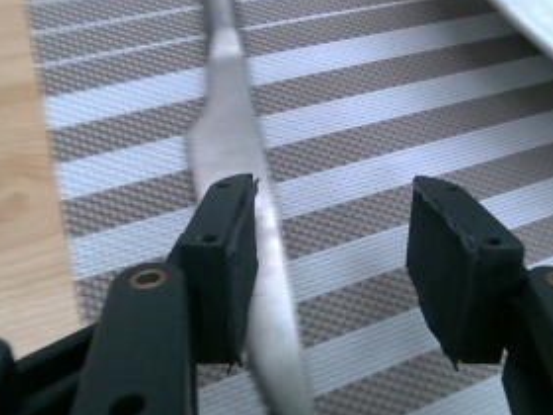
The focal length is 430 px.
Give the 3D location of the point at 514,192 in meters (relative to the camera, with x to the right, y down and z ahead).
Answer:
(0.074, -0.005, 0.128)

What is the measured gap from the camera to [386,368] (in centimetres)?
10.5

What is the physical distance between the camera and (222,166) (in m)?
0.124

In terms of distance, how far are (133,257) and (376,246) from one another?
65 millimetres

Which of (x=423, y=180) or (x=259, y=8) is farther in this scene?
(x=259, y=8)

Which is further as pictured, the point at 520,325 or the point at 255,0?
the point at 255,0

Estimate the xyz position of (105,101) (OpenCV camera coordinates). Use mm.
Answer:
(-50, -31, 131)

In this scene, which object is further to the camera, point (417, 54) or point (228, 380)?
point (417, 54)

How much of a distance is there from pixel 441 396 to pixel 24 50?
0.156m

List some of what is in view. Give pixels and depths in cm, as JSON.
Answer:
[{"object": "table knife", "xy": [267, 242], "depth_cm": 11.6}]

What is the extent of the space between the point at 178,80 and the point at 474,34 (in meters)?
0.107

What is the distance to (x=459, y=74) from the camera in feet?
0.475

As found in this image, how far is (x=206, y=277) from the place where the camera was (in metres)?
0.074

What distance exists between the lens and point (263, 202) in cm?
12.0

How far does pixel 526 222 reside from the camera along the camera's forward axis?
124 millimetres

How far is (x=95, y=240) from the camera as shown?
11.5cm

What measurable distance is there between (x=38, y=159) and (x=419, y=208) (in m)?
0.103

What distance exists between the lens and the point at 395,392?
0.338 feet
